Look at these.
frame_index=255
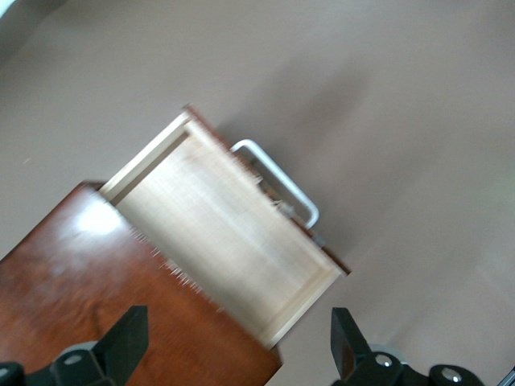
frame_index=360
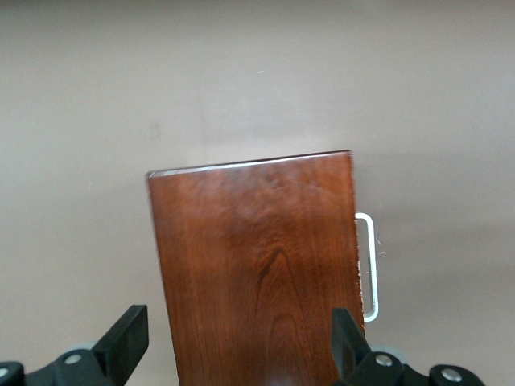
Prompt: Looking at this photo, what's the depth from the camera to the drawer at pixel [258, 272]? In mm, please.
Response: 399 mm

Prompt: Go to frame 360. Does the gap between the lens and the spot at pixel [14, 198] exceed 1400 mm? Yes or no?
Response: no

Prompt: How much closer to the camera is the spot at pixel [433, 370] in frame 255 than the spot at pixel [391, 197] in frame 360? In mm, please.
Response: 491 mm

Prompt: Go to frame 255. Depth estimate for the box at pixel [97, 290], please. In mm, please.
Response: 377 mm

